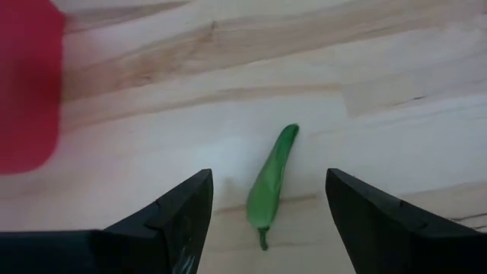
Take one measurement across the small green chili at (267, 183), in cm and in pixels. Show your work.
Real size: about 1.3 cm
Edge pixels: (255, 180), (281, 187)
Apparent size = sqrt((281 - 255)^2 + (187 - 180)^2) = 27 px
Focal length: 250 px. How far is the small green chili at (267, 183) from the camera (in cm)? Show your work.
Distance = focal length * real size / apparent size = 250 * 1.3 / 27 = 12.0 cm
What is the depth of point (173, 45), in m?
0.15
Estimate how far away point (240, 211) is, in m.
0.13
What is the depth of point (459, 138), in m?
0.12
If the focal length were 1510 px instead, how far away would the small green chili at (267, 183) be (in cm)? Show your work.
Distance = focal length * real size / apparent size = 1510 * 1.3 / 27 = 72.7 cm
